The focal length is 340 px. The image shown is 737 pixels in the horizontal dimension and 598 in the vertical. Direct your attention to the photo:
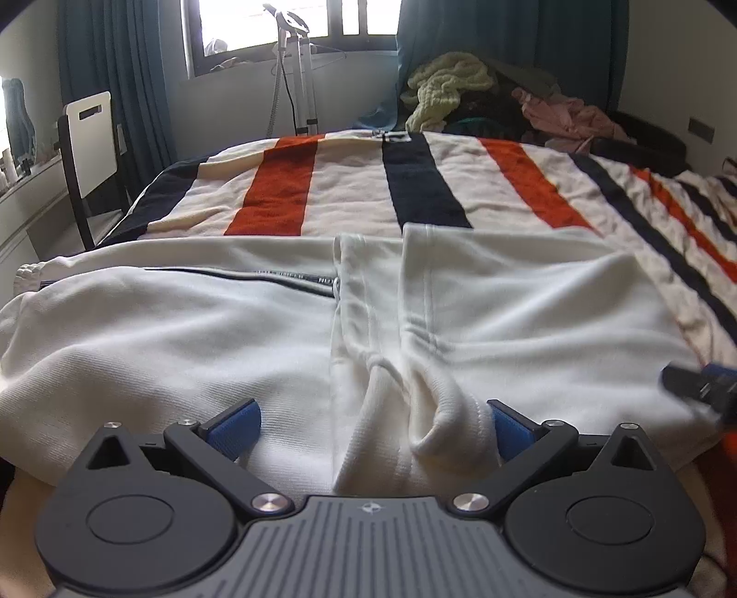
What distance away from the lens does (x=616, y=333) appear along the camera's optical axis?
0.632 feet

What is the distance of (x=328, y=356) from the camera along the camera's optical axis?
20.9 cm

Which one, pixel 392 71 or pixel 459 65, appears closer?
pixel 459 65

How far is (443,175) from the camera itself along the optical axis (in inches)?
20.40

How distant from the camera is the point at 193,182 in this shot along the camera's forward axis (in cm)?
48.2

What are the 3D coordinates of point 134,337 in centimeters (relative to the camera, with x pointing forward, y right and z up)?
(17.7, -14.9, -1.1)

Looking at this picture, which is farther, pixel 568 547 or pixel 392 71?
pixel 392 71

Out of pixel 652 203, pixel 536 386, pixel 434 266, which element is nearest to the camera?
pixel 536 386

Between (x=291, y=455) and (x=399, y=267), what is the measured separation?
177mm

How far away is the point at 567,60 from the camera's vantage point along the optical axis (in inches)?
49.67

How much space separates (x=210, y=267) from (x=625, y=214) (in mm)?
648

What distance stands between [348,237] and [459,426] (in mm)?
206

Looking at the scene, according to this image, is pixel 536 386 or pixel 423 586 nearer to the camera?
pixel 423 586

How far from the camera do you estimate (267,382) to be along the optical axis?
17.6cm

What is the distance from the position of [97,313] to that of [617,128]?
1832 millimetres

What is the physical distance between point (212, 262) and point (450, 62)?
1497mm

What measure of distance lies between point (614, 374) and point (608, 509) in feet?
0.512

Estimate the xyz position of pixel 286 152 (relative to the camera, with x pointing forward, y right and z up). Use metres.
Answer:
(0.528, -0.148, 0.288)

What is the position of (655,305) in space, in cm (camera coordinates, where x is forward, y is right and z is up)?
(22.4, 24.6, 1.3)

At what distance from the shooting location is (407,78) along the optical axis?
1289 mm

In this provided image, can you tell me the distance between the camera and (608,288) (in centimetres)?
23.8

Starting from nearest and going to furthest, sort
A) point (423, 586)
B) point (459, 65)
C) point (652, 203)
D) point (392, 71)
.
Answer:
1. point (423, 586)
2. point (652, 203)
3. point (459, 65)
4. point (392, 71)

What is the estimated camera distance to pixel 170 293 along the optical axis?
0.225 m
